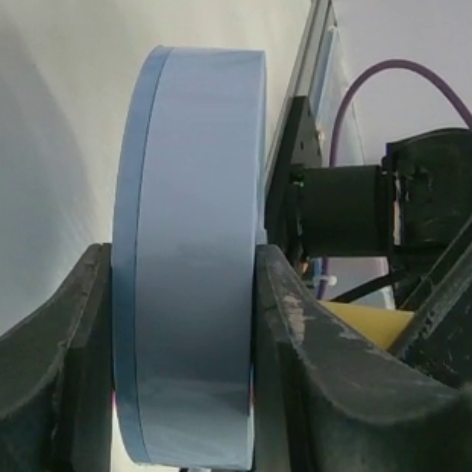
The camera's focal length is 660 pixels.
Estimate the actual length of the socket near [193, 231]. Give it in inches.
It's about 3.6 in long.
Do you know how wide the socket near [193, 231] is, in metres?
Best guess: 0.027 m.
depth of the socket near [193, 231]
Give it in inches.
Looks like 4.9 in.
